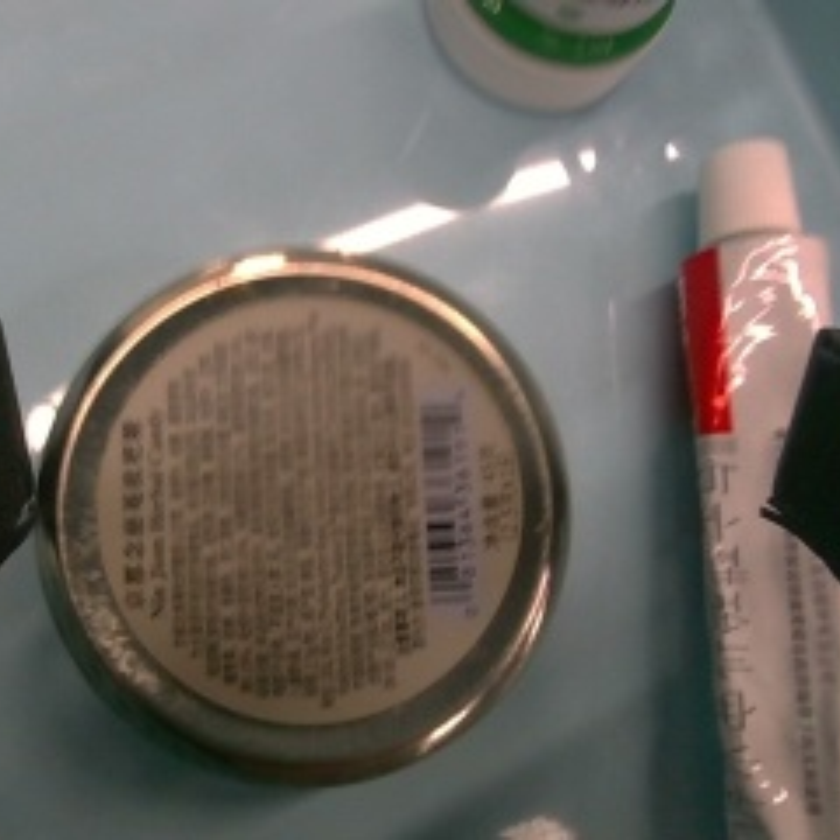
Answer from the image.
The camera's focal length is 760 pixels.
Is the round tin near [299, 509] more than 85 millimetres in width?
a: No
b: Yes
a
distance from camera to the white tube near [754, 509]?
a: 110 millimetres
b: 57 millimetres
a
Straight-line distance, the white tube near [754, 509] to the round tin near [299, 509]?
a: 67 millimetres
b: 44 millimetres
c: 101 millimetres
a
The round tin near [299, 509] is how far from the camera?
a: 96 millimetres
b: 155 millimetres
a
